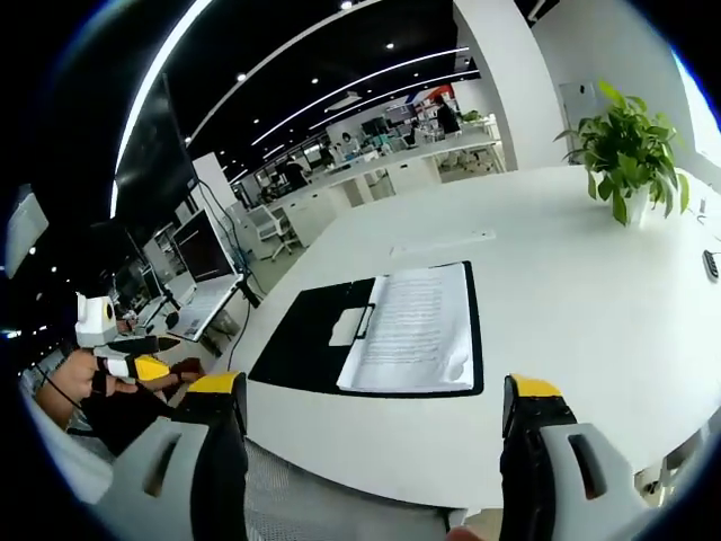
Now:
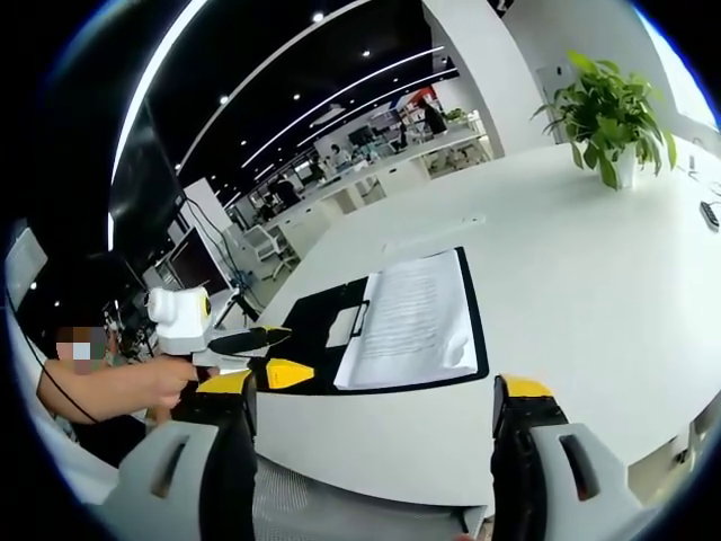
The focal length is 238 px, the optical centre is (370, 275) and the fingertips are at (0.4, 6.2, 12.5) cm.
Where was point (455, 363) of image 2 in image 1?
[454, 379]
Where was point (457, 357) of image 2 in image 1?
[456, 373]
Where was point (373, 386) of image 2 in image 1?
[375, 390]
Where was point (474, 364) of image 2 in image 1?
[471, 381]
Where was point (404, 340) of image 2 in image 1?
[408, 350]
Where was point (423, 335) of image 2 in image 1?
[425, 347]
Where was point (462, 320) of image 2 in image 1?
[464, 337]
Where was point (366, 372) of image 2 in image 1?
[369, 376]
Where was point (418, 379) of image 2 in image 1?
[419, 388]
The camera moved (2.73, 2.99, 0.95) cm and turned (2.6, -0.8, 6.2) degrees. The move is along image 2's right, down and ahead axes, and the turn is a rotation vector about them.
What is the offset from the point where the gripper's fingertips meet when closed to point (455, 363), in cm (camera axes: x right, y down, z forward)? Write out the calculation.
Match in image 1: (454, 379)
Lens distortion: too large to triangulate
Depth ≈ 27.2 cm
Right of the camera ≈ 10.8 cm
Down from the camera ≈ 11.1 cm
Offset = (right, down, depth) − fingertips = (10.8, 11.1, 27.2) − (0.4, 6.2, 12.5) = (10.4, 4.9, 14.7) cm
Between the fingers? no
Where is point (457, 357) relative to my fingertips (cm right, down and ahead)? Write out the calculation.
Match in image 1: (456, 373)
Lens distortion: too large to triangulate
Depth ≈ 27.9 cm
Right of the camera ≈ 11.2 cm
Down from the camera ≈ 10.5 cm
Offset = (right, down, depth) − fingertips = (11.2, 10.5, 27.9) − (0.4, 6.2, 12.5) = (10.8, 4.3, 15.4) cm
Between the fingers? no
